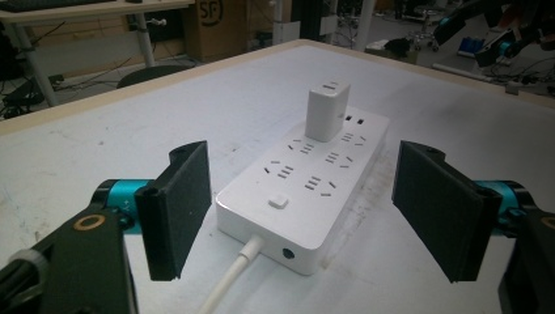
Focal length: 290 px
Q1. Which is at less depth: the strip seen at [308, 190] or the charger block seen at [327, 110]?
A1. strip

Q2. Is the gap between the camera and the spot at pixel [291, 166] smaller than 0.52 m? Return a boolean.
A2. true

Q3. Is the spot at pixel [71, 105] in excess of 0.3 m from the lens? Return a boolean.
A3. true

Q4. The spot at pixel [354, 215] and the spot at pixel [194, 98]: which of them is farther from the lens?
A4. spot at pixel [194, 98]

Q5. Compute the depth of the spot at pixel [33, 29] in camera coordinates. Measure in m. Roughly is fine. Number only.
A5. 1.87

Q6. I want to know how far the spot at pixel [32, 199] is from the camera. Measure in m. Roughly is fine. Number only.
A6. 0.24

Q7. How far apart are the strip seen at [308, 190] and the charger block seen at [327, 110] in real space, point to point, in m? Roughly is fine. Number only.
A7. 0.08

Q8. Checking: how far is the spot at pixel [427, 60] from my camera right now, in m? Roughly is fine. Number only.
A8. 2.85

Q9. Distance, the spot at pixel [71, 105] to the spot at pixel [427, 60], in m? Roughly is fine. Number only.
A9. 3.16

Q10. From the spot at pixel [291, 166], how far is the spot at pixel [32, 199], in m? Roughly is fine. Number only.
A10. 0.23

